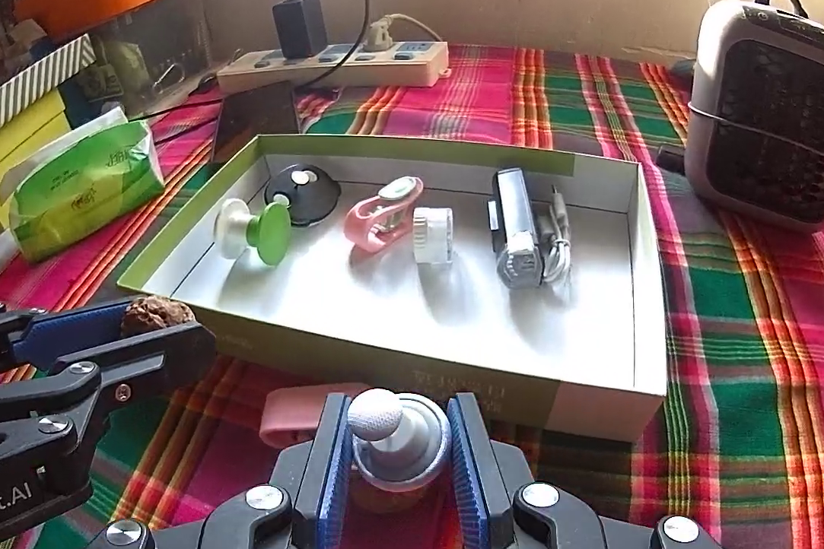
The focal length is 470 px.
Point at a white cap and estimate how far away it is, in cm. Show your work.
Location: (430, 223)
Edge pixels: (432, 207), (432, 263)
Apparent span = 263 - 207 = 56 px
Physical span ≈ 2.7 cm
Distance from the camera = focal length * physical span / apparent span = 470 * 2.7 / 56 = 22.7 cm
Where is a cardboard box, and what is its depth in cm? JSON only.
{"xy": [570, 357], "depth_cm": 18.6}
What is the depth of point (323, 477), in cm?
8.4
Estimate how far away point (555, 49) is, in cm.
49.6
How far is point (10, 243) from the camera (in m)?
0.33
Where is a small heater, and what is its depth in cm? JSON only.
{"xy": [777, 117], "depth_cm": 18.2}
